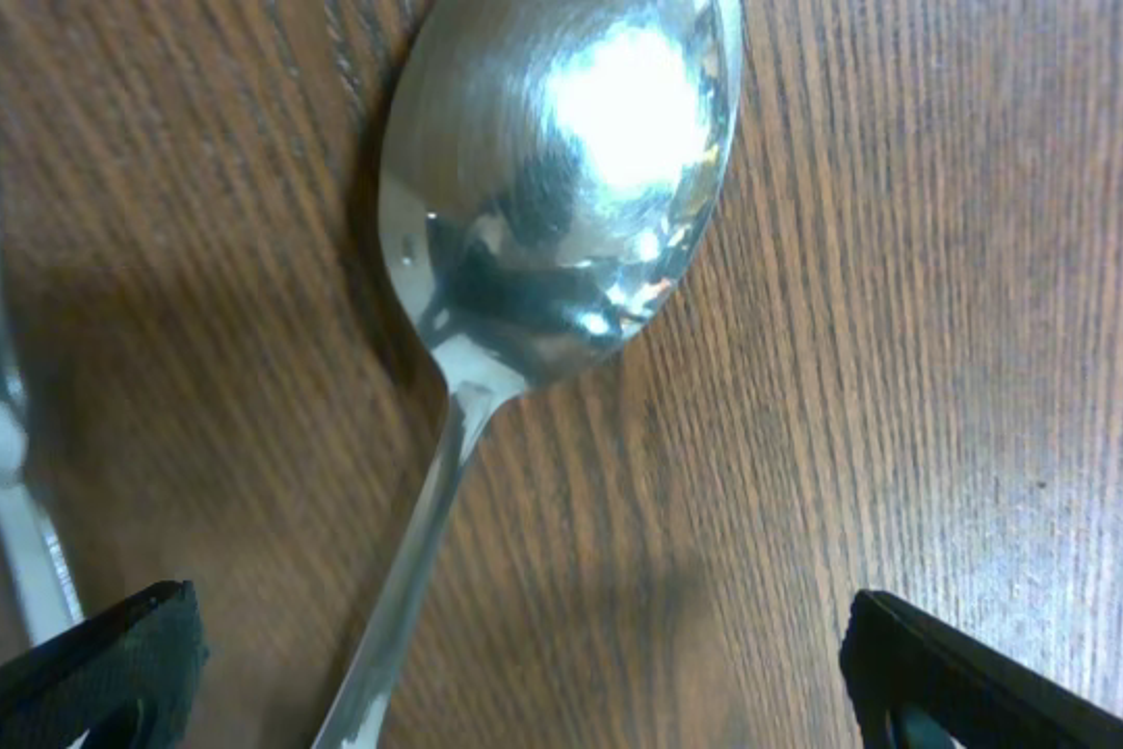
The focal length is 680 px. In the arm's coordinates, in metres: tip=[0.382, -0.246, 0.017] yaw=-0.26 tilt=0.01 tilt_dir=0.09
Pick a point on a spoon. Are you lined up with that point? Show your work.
Spoon: at (562, 113)
Where the gripper would land: (516, 515)
Error right in the image: about 0.006 m
Error up in the image: about 0.066 m
Image right, in the arm's axes = (cos(yaw), sin(yaw)) = (cos(-0.26), sin(-0.26)) = (0.966, -0.257)
Image up, in the arm's axes = (-sin(yaw), cos(yaw)) = (0.257, 0.966)
Move = error right * image right + error up * image up = 0.006 * (0.966, -0.257) + 0.066 * (0.257, 0.966) = (0.023, 0.062) m
Goal = tip + move = (0.382, -0.246) + (0.023, 0.062) = (0.405, -0.184) m
Length of the move = sqrt(0.023^2 + 0.062^2) = 0.066 m
Lined up (within 0.02 m)? 0.066 >= 0.02, so no
